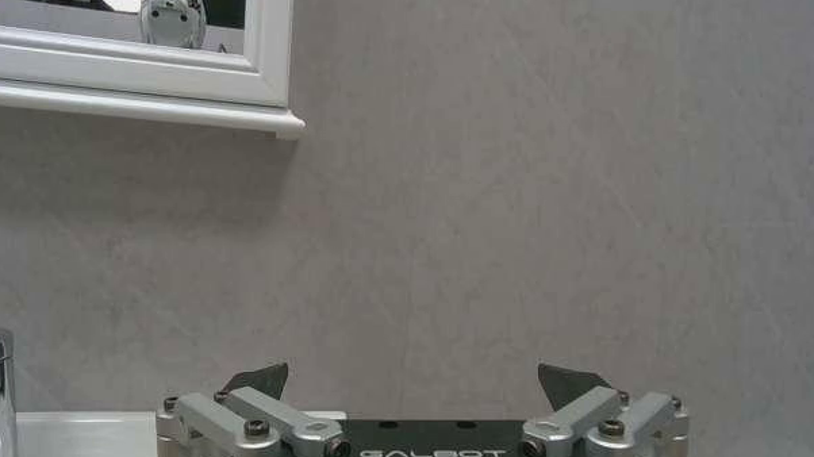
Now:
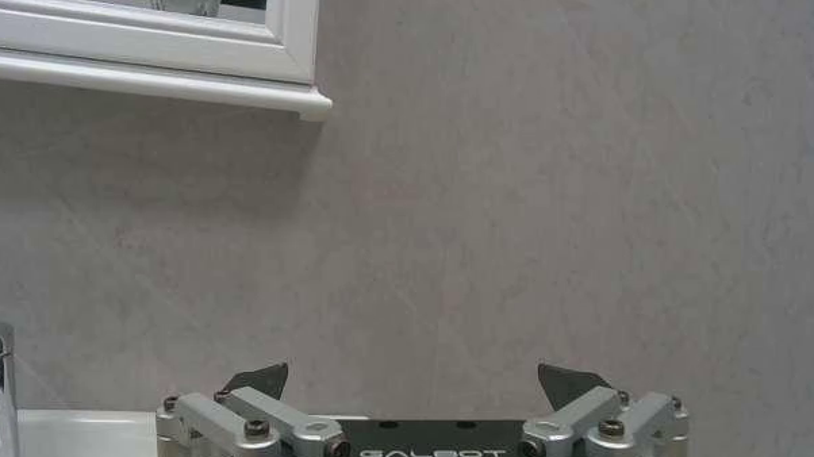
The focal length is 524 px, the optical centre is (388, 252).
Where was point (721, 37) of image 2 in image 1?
[657, 59]
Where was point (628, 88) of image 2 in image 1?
[575, 106]
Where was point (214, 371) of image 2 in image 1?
[201, 372]
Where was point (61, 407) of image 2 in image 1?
[55, 409]
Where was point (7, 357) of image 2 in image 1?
[7, 360]
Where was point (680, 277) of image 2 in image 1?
[630, 277]
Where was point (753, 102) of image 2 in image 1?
[689, 116]
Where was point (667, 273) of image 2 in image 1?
[617, 273]
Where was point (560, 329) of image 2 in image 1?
[521, 326]
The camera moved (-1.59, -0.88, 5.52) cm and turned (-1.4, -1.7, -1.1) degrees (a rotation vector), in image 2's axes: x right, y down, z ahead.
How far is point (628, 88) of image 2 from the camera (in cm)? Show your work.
Same point in image 1: (575, 106)
Lens distortion: small
With the camera's turn undone = (575, 106) rotated by (1.4, 1.7, 1.1) degrees = (597, 94)
Parallax in x = 597 - 628 = -31 px
Pixels from centre = 597 - 388 = 209 px
Depth = (focal length · move right - pixels from centre · move ahead) / parallax = (524 · (-1.59) - 209 · 5.52) / (-31) = (-833.16 - 1153.68) / (-31) = -1986.84 / (-31) = 64.1 cm
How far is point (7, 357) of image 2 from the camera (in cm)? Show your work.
Same point in image 1: (7, 360)
Lens distortion: small
With the camera's turn undone = (7, 360) rotated by (1.4, 1.7, 1.1) degrees = (30, 338)
Parallax in x = 30 - 7 = 23 px
Pixels from centre = 30 - 388 = -358 px
Depth = (focal length · move right - pixels from centre · move ahead) / parallax = (524 · (-1.59) - (-358) · 5.52) / 23 = (-833.16 - (-1976.16)) / 23 = 1143 / 23 = 49.7 cm
